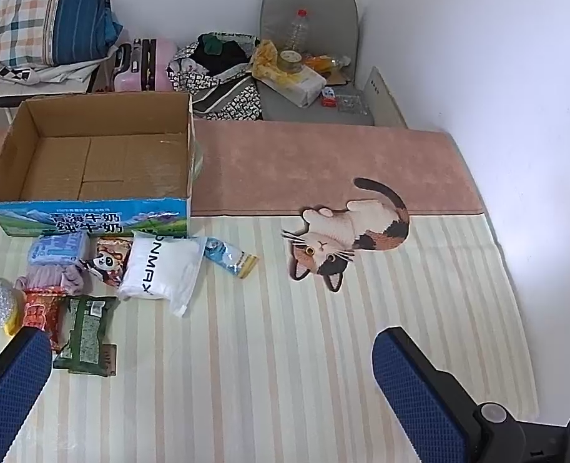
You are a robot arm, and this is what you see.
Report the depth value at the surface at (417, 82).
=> Somewhere near 42.0 in.
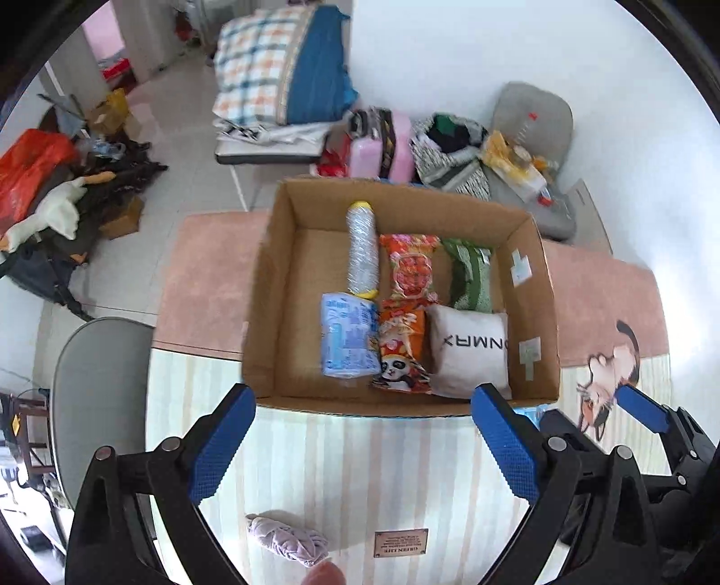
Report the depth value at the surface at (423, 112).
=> Somewhere near 34.8 in.
